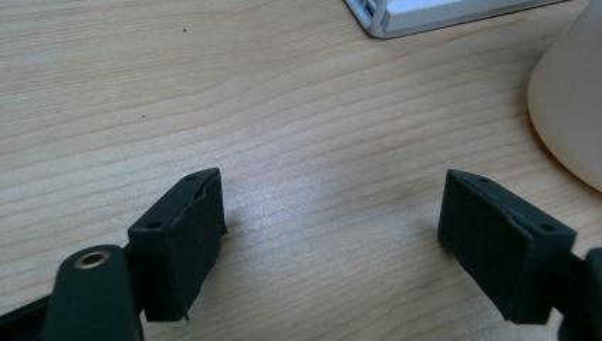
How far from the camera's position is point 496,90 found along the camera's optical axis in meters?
0.136

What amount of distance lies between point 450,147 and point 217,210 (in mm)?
92

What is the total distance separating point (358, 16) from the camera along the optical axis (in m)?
0.153

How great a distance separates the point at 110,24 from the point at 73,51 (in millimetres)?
23

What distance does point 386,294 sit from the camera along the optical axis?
0.094 meters

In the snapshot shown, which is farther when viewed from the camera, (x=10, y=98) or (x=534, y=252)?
(x=10, y=98)

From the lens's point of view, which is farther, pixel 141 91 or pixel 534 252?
pixel 141 91

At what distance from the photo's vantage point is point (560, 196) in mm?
110

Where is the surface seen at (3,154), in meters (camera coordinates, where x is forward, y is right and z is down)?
(0.118, -0.115, -0.006)

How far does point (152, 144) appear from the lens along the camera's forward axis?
12.1 centimetres

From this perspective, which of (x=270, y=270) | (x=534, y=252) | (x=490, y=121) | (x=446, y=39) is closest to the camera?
(x=534, y=252)

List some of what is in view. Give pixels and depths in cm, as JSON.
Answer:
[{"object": "cream mug", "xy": [567, 91], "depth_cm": 10.6}]

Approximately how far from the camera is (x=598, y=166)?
0.101 metres

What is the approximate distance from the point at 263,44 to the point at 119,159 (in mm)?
83

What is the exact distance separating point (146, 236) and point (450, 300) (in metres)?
0.087

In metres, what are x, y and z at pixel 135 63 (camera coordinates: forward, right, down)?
(0.143, -0.077, -0.050)

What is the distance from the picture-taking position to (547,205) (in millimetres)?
109

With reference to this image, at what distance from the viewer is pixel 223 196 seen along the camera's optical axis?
0.362 feet
